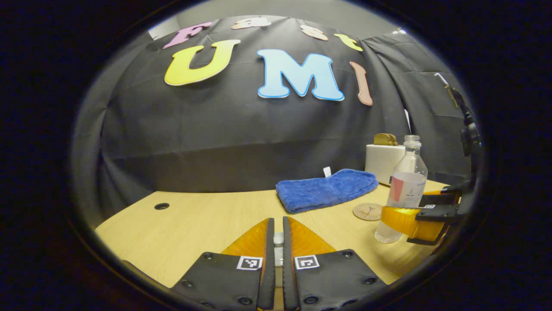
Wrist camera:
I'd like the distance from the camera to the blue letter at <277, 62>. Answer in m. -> 0.457 m, roughly.
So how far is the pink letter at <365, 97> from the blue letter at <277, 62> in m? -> Looks like 0.473 m.
